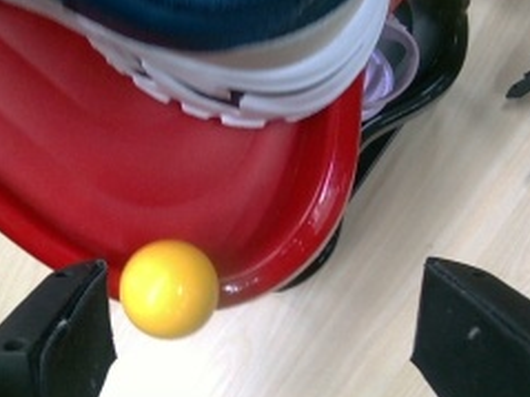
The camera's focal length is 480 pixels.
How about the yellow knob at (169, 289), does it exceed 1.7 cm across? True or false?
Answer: true
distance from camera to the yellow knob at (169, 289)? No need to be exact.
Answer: around 14 cm
